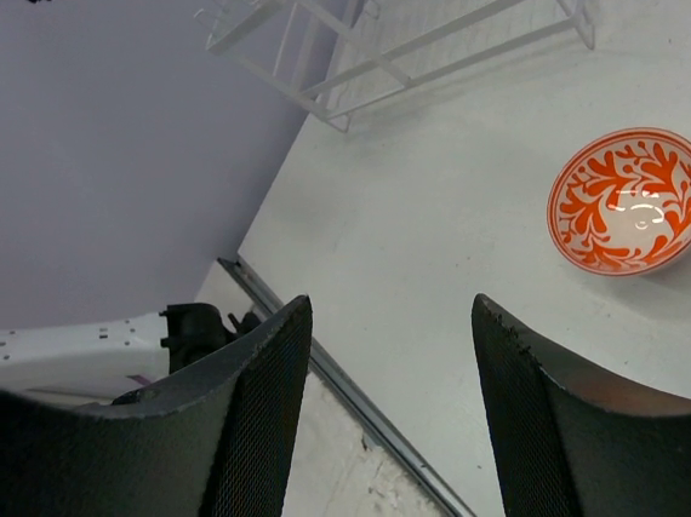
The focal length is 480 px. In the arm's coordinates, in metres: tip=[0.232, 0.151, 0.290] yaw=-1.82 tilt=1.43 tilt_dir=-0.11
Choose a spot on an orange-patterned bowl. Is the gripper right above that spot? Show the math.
Orange-patterned bowl: at (628, 205)
Spot straight below the gripper: (667, 399)
Offset right in the picture ≈ 0.011 m, after correcting for the viewing angle (in raw pixels, the point is left of the landing spot)
Offset up in the picture ≈ 0.144 m
Picture right, in the arm's axes = (cos(yaw), sin(yaw)) = (cos(-1.82), sin(-1.82)) = (-0.247, -0.969)
Picture up, in the arm's axes = (-sin(yaw), cos(yaw)) = (0.969, -0.247)
Move = offset right × picture right + offset up × picture up = 0.011 × (-0.247, -0.969) + 0.144 × (0.969, -0.247) = (0.137, -0.046) m
New position = tip + move = (0.232, 0.151) + (0.137, -0.046) = (0.369, 0.105) m
Length of the move = √(0.137² + (-0.046)²) = 0.145 m
Lined up (within 0.02 m)? 0.145 ≥ 0.02, so no
